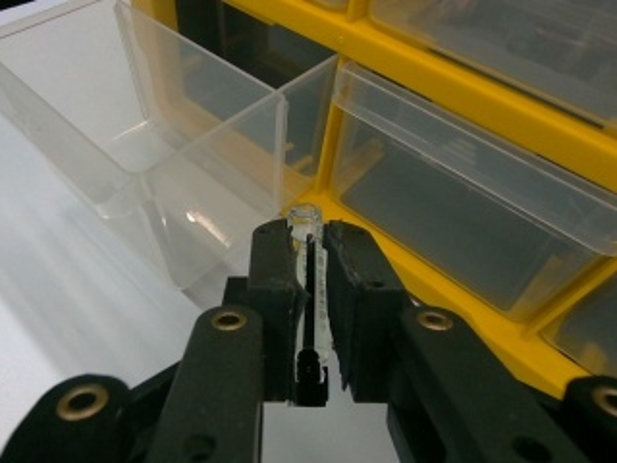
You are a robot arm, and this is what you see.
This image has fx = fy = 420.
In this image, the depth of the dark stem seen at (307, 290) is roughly 8.7 cm.
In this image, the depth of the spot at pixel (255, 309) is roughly 7.4 cm.
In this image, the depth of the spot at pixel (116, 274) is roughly 21.7 cm.
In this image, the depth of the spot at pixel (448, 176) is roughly 17.4 cm.
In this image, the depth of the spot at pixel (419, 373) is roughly 6.4 cm.
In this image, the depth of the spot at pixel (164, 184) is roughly 13.5 cm.
